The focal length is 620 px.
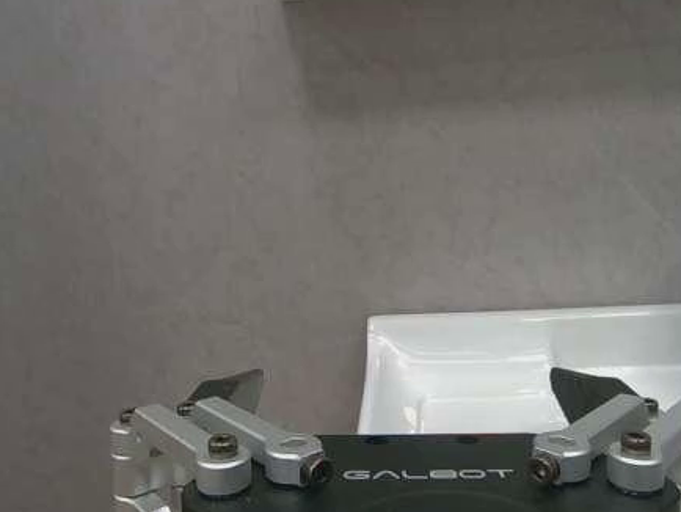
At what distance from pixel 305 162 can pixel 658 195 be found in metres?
0.405

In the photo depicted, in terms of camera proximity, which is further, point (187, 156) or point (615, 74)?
point (187, 156)

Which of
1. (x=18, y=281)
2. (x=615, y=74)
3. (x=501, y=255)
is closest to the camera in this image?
(x=615, y=74)

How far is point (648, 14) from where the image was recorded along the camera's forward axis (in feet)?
2.058

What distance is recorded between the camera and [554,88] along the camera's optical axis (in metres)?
0.658

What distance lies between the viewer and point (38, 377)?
81.9 centimetres

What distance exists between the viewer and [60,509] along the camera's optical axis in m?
0.876

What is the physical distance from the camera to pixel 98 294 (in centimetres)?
77.8

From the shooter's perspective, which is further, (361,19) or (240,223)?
(240,223)

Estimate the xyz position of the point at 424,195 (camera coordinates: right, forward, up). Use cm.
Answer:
(9.7, 70.5, 7.0)

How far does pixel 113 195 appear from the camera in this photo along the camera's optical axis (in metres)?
0.741

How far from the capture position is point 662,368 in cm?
69.7

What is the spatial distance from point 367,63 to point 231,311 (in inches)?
13.33

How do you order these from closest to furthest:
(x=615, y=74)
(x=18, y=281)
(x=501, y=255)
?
(x=615, y=74) → (x=501, y=255) → (x=18, y=281)

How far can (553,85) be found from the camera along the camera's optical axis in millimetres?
657

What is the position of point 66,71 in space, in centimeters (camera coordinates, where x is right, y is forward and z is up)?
(-30.8, 70.4, 20.8)

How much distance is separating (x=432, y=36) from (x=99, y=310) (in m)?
0.517

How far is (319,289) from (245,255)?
3.83 inches

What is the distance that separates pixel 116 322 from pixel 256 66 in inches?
14.25

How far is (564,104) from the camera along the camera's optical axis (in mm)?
662

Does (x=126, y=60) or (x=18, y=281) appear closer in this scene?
(x=126, y=60)

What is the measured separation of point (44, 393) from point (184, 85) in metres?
0.444

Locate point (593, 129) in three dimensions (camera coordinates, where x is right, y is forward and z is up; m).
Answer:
(0.282, 0.666, 0.141)
